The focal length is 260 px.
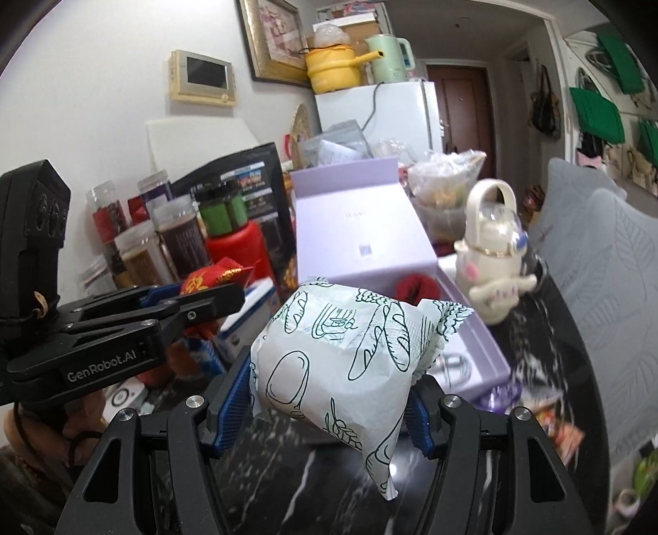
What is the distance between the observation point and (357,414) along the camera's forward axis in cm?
6.8

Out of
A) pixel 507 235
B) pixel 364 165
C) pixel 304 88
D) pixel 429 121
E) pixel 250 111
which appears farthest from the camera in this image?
pixel 304 88

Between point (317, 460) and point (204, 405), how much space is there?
0.670 ft

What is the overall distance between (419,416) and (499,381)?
193 mm

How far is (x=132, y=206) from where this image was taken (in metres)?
0.360

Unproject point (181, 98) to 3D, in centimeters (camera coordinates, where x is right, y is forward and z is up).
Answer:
(-33.4, 42.0, 39.5)

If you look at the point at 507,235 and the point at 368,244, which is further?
the point at 368,244

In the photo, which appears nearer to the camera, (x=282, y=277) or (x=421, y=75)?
(x=282, y=277)

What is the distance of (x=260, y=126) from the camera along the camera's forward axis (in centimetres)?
74.1

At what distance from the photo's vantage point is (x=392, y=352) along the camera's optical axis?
0.238 ft

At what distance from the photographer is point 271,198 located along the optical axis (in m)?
0.460

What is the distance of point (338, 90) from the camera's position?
88.5 centimetres

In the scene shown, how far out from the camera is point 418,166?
0.481 meters

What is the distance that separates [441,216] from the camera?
0.498 m

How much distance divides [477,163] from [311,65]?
836 millimetres

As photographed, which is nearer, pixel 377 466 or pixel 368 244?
pixel 377 466

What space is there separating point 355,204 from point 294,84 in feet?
2.640

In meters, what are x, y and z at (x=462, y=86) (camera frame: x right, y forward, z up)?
(1.893, 2.594, 2.601)

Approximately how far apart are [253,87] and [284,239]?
1.987 ft

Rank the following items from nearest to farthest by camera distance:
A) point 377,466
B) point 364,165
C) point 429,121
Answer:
point 377,466
point 364,165
point 429,121

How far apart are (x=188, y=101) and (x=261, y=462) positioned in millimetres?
700

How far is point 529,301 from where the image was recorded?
1.085 feet

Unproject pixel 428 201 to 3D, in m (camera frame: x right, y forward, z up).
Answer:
(0.206, 0.492, 0.138)
